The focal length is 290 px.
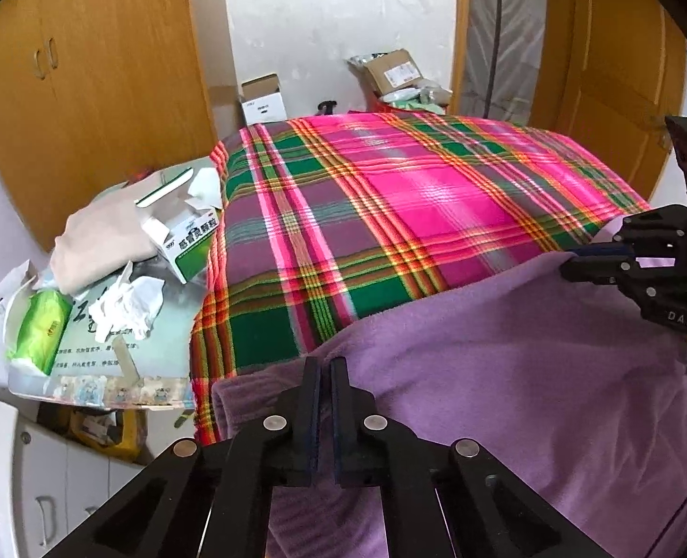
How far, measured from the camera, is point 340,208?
0.246 meters

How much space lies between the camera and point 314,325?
6.72 inches

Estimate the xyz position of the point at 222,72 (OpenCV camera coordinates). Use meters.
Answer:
(-0.370, -0.655, 0.689)

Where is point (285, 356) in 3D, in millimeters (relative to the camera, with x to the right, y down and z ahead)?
(-32, 43, 157)

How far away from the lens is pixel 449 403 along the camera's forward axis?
12.6 cm

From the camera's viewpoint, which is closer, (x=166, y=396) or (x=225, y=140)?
(x=166, y=396)

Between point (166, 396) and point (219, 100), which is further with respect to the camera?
point (219, 100)

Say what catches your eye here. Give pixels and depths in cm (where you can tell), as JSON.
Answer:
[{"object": "green packet", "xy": [38, 327]}, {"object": "beige folded cloth", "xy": [98, 244], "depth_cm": 32.0}, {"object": "purple knit garment", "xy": [495, 380], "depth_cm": 13.3}, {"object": "cluttered low table", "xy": [140, 342], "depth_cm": 29.3}, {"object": "green-and-white box", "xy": [189, 244], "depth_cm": 33.4}]

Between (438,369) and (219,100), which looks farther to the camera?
(219,100)

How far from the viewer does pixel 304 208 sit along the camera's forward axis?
24.7 cm

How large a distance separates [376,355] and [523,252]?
172mm

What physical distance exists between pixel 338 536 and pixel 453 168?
0.347 m

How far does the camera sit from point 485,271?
20.1 centimetres

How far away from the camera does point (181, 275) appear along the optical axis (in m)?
0.344

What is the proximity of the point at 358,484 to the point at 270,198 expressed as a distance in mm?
246

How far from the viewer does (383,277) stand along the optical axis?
0.195 meters

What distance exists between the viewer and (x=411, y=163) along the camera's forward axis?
31.1 cm

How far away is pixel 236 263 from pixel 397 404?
0.481 feet
